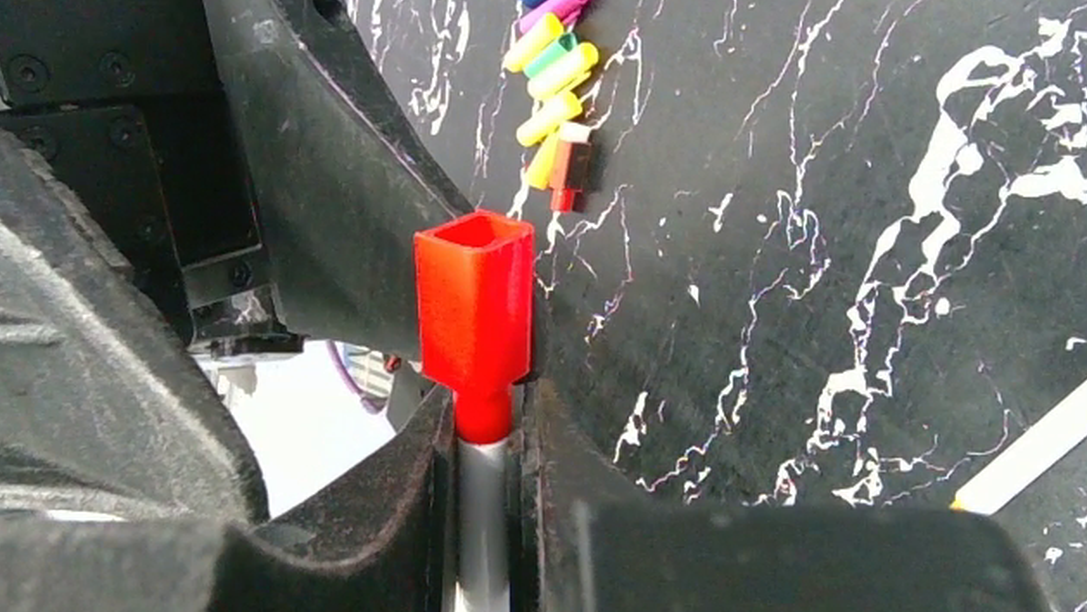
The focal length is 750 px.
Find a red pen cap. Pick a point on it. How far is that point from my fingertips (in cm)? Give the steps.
Where the fingertips would meet: pixel (491, 393), depth: about 14.9 cm
Red pen cap: pixel (474, 251), depth: about 9.8 cm
Forward = object depth - fingertip depth = 9.8 - 14.9 = -5.1 cm
Right of the fingertips: about 0.1 cm
Down from the fingertips: about -2.4 cm
Distance = sqrt(forward^2 + right^2 + down^2) = sqrt((-5.1)^2 + 0.1^2 + (-2.4)^2) = 5.6 cm
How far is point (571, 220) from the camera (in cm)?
36.5
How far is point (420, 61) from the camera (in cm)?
48.5
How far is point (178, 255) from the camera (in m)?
0.158
